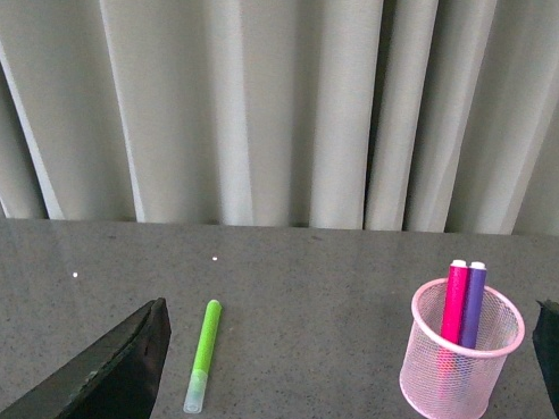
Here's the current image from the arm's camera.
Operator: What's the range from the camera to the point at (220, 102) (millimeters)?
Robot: Estimated at 594 millimeters.
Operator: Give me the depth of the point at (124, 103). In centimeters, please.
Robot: That's 56.7 centimeters.
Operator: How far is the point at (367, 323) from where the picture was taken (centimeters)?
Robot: Approximately 49.4 centimeters.
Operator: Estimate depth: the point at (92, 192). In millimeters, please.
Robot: 675 millimeters from the camera.
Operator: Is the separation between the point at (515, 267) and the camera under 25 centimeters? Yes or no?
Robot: no
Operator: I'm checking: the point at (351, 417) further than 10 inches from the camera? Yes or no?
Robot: yes
